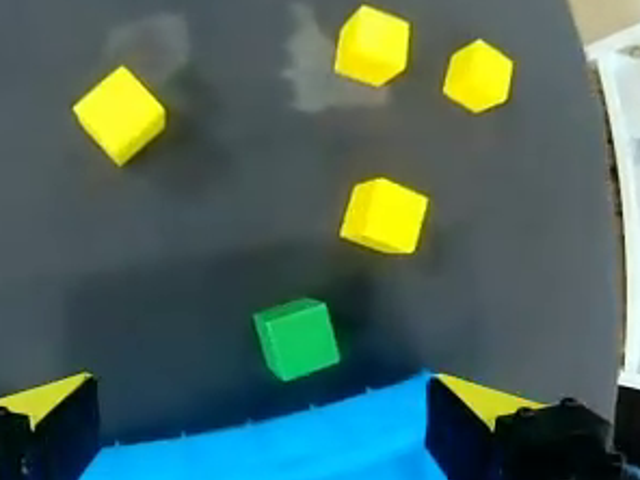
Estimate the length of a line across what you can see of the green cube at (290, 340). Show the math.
True size ≈ 3.4 cm
Edges: (262, 349), (333, 329)
Apparent size = √((333 - 262)² + (349 - 329)²) = 74 px
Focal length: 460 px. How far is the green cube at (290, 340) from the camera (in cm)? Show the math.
Depth = focal length · true size / apparent size = 460 · 3.4 / 74 = 21.1 cm
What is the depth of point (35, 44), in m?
0.205
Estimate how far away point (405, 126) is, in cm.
25.3
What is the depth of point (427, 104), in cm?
25.7
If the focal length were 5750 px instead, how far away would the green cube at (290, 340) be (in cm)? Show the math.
Depth = focal length · true size / apparent size = 5750 · 3.4 / 74 = 264.2 cm
